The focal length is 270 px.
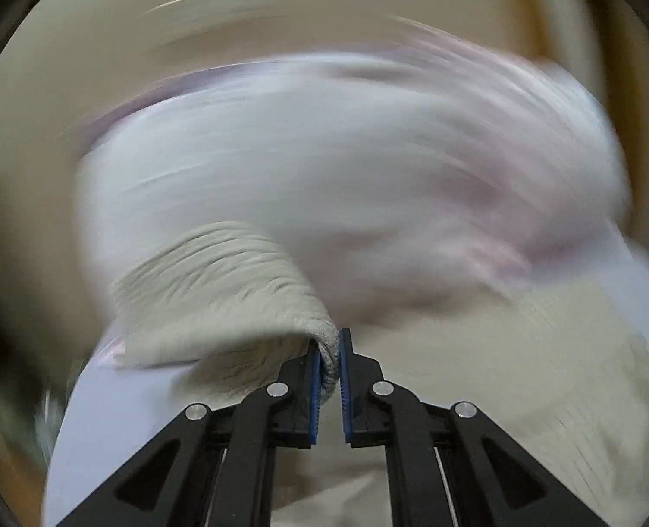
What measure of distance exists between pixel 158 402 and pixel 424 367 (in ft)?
0.84

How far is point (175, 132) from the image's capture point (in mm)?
200

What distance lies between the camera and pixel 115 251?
7.68 inches

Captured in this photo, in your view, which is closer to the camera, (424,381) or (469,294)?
(424,381)

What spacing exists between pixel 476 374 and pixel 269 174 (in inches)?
9.58

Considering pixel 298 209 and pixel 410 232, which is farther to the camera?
pixel 410 232

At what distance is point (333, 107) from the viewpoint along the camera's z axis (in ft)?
0.69

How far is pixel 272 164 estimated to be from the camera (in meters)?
0.21

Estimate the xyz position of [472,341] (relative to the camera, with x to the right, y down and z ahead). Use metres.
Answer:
(0.139, 0.073, 0.216)

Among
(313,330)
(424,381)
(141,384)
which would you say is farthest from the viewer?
(141,384)

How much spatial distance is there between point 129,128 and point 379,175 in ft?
0.86

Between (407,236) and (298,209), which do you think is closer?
(298,209)

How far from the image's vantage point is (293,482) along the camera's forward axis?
13.6 cm

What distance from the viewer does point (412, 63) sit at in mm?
231

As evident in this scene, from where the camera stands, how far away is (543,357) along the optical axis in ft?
0.57

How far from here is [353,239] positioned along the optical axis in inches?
9.48

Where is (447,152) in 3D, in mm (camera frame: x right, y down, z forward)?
(138, -127, 262)

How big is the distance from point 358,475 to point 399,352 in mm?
117

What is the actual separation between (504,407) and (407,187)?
22.4cm

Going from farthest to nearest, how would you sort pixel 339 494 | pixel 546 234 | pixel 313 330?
pixel 546 234, pixel 339 494, pixel 313 330

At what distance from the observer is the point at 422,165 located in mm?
255

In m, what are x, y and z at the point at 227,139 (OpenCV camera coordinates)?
(-0.084, -0.108, 0.202)
